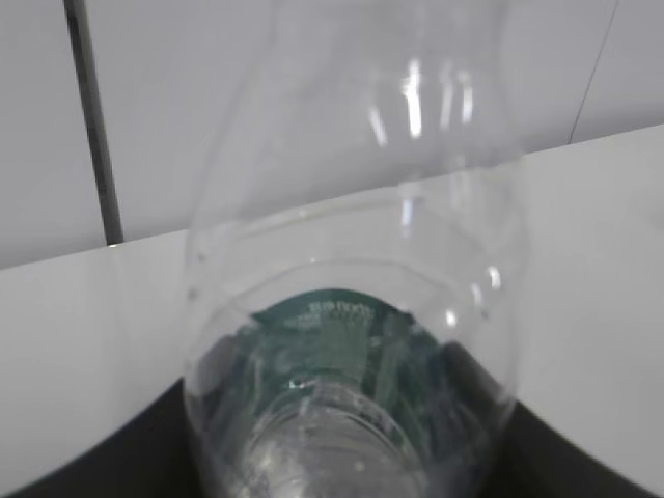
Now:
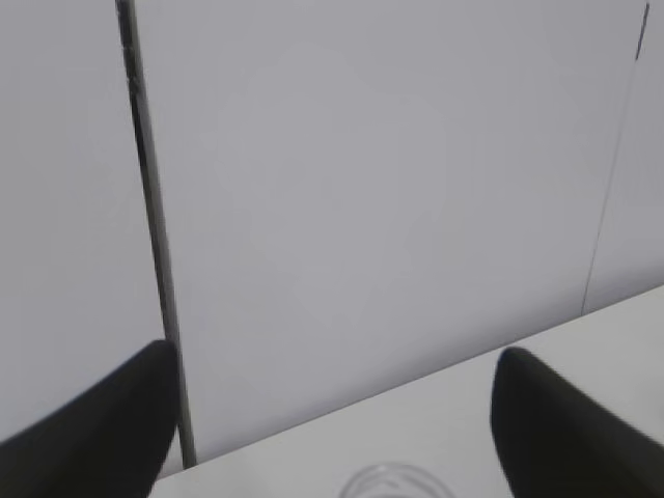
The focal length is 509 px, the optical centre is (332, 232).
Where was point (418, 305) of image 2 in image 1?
[394, 95]
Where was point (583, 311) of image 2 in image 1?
[567, 144]
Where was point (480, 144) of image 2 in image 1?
out of view
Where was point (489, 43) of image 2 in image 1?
out of view
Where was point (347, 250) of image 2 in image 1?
out of view
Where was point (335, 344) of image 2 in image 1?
[293, 127]
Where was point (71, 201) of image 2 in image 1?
out of view
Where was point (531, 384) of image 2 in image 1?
on the gripper
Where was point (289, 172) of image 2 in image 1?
out of view
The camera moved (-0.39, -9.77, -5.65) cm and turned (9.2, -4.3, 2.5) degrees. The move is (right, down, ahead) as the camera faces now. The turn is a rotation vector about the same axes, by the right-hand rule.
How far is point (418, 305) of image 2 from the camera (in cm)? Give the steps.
Same point in image 1: (394, 95)
Lens distortion: small
Without the rotation = (394, 95) rotated by (-9.2, 4.3, -2.5) degrees = (427, 175)
Parallax in y = 175 - 305 = -130 px
Pixels from centre = 175 - 232 = -57 px
Depth = (focal length · move down - pixels from centre · move ahead) / parallax = (509 · (-9.77) - (-57) · (-5.65)) / (-130) = (-4972.93 - 322.05) / (-130) = -5294.98 / (-130) = 40.7 cm
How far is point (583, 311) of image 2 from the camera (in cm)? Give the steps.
Same point in image 1: (567, 144)
Lens distortion: small
Without the rotation = (567, 144) rotated by (-9.2, 4.3, -2.5) degrees = (608, 214)
Parallax in y = 214 - 311 = -97 px
Pixels from centre = 214 - 232 = -18 px
Depth = (focal length · move down - pixels from centre · move ahead) / parallax = (509 · (-9.77) - (-18) · (-5.65)) / (-97) = (-4972.93 - 101.7) / (-97) = -5074.63 / (-97) = 52.3 cm
